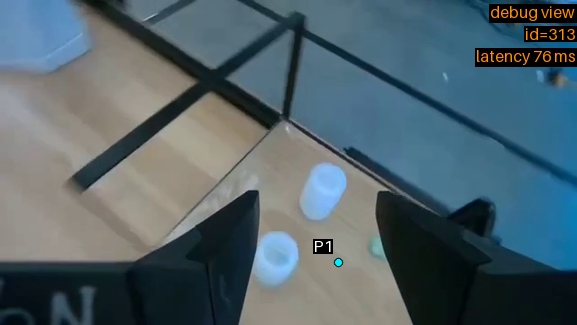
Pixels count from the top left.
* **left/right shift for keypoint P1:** Right by 3.7 cm
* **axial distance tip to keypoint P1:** 12.6 cm
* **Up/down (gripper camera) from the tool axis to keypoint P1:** Down
